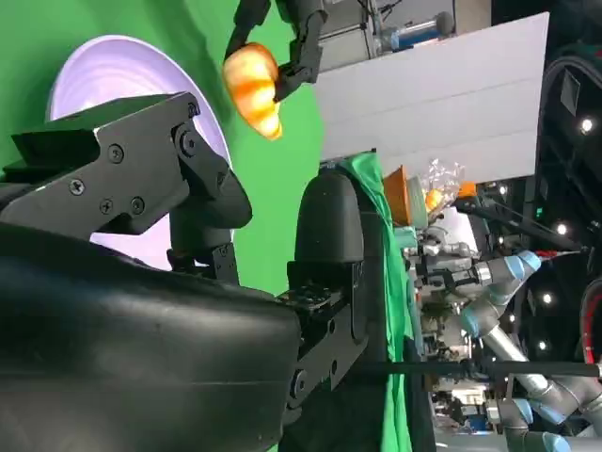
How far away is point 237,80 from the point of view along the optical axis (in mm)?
371

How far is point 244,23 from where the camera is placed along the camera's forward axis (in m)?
0.373

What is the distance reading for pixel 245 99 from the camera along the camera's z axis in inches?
14.83

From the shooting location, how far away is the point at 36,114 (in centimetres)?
22.3

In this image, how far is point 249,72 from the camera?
0.369 m

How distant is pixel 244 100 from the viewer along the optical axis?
0.377 m
